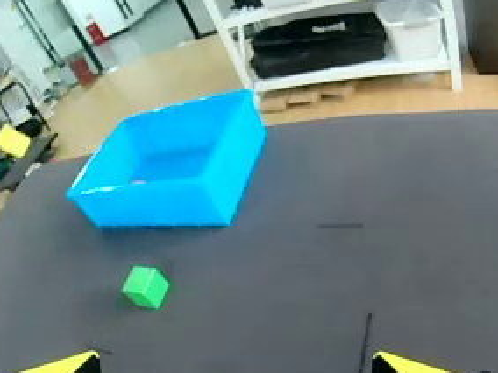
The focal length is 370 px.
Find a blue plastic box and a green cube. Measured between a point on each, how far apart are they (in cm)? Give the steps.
Blue plastic box: at (176, 163), depth ≈ 52.5 cm
Green cube: at (146, 286), depth ≈ 35.1 cm
Difference in the image plane ≈ 15.2 cm
Depth difference = 52.5 - 35.1 = 17.4 cm
Straight-line distance = √(difference in the image plane² + depth difference²) = √(15.2² + 17.4²) = 23.1 cm
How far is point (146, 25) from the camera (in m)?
3.498
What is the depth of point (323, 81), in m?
1.770
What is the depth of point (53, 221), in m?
0.574
